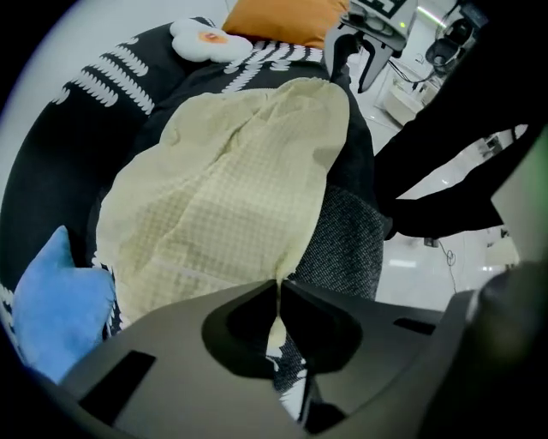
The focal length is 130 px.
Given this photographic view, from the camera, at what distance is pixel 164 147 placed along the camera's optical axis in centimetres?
15.6

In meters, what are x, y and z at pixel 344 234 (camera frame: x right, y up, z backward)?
(0.064, -0.015, -0.111)

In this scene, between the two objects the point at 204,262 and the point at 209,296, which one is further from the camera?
the point at 204,262

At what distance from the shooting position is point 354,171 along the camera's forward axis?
140 millimetres

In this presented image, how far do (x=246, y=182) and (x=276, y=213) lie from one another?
3.9 centimetres

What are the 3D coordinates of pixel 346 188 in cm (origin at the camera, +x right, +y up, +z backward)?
(7.7, 3.3, -12.8)

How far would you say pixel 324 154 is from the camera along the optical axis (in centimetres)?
12.9

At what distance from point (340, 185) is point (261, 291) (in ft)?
0.41

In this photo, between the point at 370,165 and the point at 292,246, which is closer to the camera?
the point at 292,246

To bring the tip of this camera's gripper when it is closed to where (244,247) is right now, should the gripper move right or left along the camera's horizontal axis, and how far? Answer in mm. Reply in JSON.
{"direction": "left", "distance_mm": 34}

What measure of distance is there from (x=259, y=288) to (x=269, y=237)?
0.04m

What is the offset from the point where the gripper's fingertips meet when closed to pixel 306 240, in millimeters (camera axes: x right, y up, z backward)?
(19, 34, -3)

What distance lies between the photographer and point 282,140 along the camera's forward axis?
0.13 m

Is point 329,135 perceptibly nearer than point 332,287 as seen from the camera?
No

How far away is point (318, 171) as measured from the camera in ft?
0.40

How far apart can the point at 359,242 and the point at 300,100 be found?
201 millimetres

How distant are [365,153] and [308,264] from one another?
0.18 metres

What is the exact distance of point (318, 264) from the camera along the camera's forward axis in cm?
10.9

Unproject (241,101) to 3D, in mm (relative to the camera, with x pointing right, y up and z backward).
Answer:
(-48, 167, -144)

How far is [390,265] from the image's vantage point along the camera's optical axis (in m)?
0.44

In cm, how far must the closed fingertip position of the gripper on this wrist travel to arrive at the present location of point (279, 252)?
2.4

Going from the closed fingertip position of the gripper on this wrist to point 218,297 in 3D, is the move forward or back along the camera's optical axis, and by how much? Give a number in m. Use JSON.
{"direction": "back", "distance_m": 0.045}

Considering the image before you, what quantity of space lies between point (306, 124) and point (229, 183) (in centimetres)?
12.0

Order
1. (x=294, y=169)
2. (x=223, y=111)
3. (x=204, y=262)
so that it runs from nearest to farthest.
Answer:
1. (x=204, y=262)
2. (x=294, y=169)
3. (x=223, y=111)

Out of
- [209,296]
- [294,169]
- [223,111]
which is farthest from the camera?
[223,111]

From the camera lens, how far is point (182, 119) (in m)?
0.16

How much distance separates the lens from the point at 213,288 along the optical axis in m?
0.10
